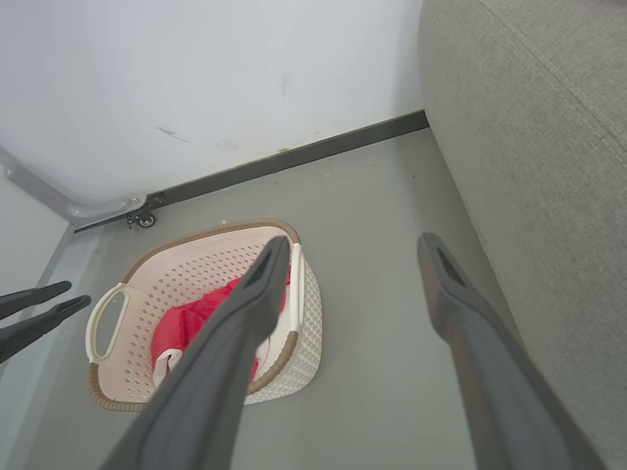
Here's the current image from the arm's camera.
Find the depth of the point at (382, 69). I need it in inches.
The point at (382, 69) sits about 21.9 inches away.
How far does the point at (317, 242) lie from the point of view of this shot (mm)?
601 millimetres from the camera.
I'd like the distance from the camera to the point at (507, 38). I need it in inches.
It's roughly 9.1 inches from the lens.
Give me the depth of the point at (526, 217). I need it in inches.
Looks like 8.7 inches.
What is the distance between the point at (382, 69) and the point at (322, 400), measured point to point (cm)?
54.4 centimetres
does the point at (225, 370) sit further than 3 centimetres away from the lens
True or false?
true
